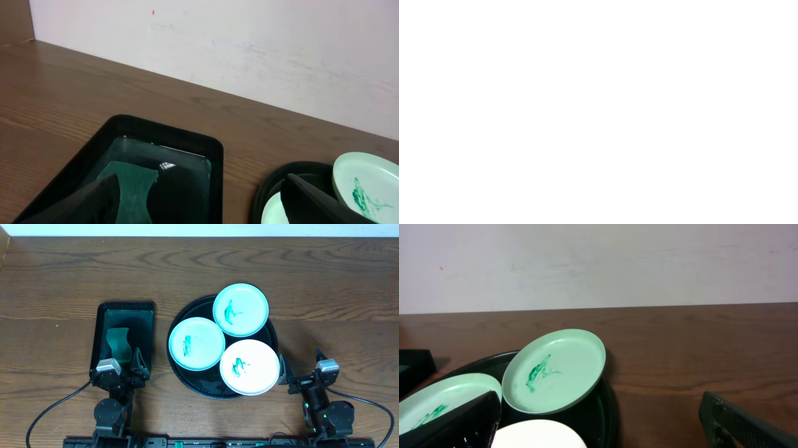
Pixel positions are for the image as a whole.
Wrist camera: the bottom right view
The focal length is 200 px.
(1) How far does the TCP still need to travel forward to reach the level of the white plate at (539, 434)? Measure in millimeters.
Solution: about 108 mm
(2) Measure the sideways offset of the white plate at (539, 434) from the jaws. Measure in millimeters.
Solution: 73 mm left
